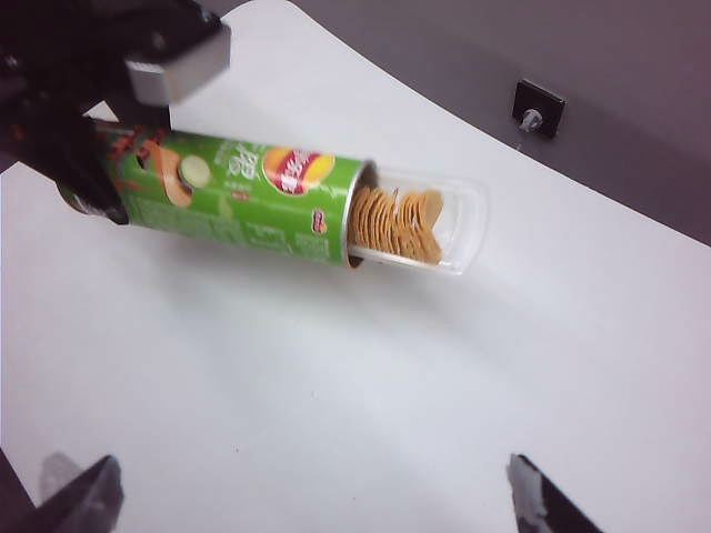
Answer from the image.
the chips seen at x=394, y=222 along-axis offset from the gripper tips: 17.3 centimeters
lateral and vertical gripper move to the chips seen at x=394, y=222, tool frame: Right 2.2 centimeters / down 3.6 centimeters
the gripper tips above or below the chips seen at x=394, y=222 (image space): Below
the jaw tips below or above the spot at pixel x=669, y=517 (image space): Above
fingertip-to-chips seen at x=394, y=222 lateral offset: Right 2.2 centimeters
